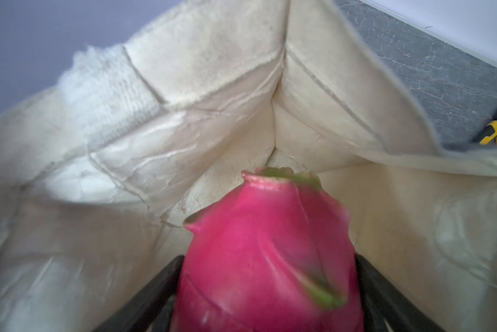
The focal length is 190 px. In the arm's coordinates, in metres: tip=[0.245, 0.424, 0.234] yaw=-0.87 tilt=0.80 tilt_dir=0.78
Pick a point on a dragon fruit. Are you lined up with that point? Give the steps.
Dragon fruit: at (269, 275)
Spot straight below the gripper: (265, 265)
Offset right in the picture: about 0.004 m
Offset up in the picture: about 0.003 m
Picture right, in the arm's axes = (cos(yaw), sin(yaw)) = (cos(-0.87), sin(-0.87)) = (0.645, -0.764)
Picture up, in the arm's axes = (-sin(yaw), cos(yaw)) = (0.764, 0.645)
Move = offset right * picture right + offset up * picture up = 0.004 * (0.645, -0.764) + 0.003 * (0.764, 0.645) = (0.005, -0.001) m
Goal = tip + move = (0.245, 0.424) + (0.005, -0.001) = (0.250, 0.423) m
Distance to move = sqrt(0.005^2 + (-0.001)^2) = 0.005 m
Lined up (within 0.02 m)? 0.005 < 0.02, so yes
